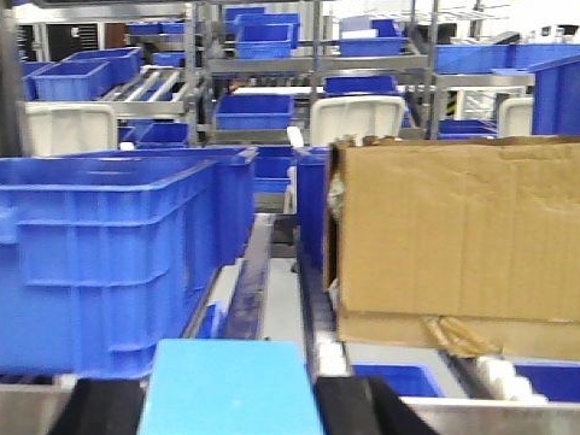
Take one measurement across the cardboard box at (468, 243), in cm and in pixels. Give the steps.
True span ≈ 18.8 cm
Endpoints: (468, 142), (468, 354)
Apparent span = 354 − 142 = 212 px
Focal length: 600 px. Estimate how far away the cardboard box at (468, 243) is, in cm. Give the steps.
Depth = focal length × true span ÷ apparent span = 600 × 18.8 ÷ 212 = 53.2 cm
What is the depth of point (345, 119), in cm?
244.8
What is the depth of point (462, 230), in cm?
51.6
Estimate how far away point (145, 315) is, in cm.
47.8
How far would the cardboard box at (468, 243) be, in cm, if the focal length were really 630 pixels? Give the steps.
Depth = focal length × true span ÷ apparent span = 630 × 18.8 ÷ 212 = 55.9 cm
